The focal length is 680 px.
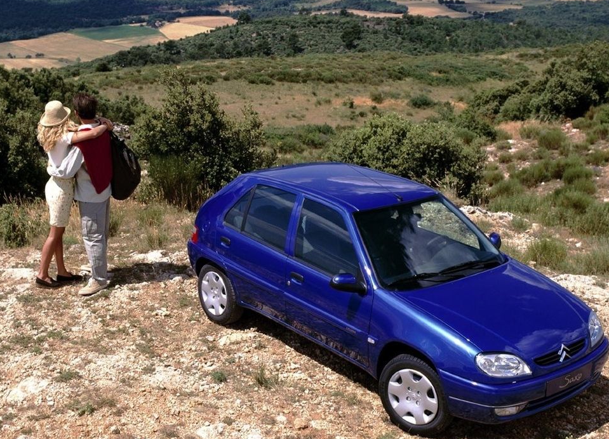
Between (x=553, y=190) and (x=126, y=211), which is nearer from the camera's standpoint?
(x=126, y=211)

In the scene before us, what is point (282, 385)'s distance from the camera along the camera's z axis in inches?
205

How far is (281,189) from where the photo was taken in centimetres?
552

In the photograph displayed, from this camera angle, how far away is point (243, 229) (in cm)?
572

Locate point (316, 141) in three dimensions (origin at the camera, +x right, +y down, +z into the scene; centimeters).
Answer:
(44, -282, 2450)

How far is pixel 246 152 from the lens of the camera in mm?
11888

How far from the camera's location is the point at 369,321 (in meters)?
4.61

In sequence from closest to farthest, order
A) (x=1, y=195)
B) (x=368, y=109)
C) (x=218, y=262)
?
(x=218, y=262) → (x=1, y=195) → (x=368, y=109)

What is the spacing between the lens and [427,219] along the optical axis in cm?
524

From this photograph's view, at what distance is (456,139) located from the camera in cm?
1308

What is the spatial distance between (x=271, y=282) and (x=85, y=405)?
5.39 feet

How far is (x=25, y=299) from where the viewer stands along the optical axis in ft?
22.3

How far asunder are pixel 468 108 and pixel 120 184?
22863 millimetres

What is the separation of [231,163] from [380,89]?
3374 centimetres

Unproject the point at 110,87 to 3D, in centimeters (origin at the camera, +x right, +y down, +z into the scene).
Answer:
(-1144, -778, 4006)

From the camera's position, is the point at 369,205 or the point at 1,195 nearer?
the point at 369,205

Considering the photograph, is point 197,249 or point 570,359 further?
point 197,249

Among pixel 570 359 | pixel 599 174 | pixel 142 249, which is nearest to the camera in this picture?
pixel 570 359

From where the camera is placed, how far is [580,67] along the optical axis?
23286 millimetres

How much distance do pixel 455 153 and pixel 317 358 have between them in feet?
26.7

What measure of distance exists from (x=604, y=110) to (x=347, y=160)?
10465 millimetres

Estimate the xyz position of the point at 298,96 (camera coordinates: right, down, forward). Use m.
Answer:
(-0.33, -7.18, 39.53)

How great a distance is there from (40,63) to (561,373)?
264 feet
